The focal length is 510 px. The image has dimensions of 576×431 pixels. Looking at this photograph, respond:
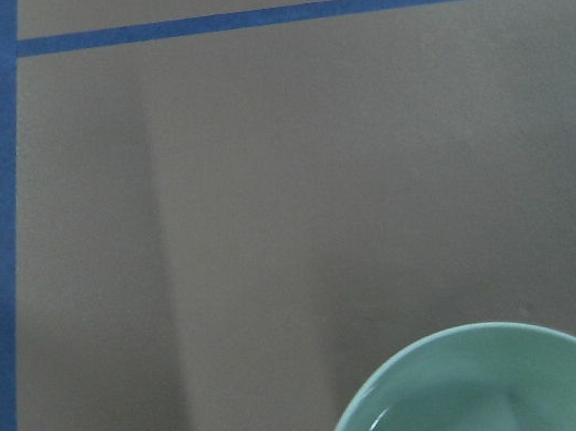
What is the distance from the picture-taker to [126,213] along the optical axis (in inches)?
8.43

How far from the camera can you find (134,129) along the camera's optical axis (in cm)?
22.7

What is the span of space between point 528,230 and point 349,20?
0.13 m

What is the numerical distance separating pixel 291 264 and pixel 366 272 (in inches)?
1.23

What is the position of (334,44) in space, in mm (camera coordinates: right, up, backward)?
(23, 82, -244)

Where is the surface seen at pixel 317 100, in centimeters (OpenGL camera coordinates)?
(1.4, 5.3, -23.4)

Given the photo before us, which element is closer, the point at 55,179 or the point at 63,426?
the point at 63,426

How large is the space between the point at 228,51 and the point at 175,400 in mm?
156

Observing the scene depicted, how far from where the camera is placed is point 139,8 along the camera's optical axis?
0.25 meters

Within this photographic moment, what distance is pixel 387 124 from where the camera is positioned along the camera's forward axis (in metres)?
0.23

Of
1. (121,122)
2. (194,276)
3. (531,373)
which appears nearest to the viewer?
(531,373)

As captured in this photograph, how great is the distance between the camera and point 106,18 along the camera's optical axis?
24.5 cm

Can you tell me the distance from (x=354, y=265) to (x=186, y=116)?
10.0 centimetres

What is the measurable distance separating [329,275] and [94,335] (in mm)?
95

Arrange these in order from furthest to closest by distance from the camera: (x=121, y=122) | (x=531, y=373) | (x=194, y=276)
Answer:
1. (x=121, y=122)
2. (x=194, y=276)
3. (x=531, y=373)

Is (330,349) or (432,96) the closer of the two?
(330,349)

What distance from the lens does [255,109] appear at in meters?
0.23

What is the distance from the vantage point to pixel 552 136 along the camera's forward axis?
0.23m

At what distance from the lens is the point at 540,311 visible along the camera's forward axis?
0.21 metres

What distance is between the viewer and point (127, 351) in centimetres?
19.6

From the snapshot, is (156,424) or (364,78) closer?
(156,424)

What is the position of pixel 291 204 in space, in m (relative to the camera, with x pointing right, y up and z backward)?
(0.001, 0.005, -0.217)

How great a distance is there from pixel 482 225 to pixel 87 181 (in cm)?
17.0
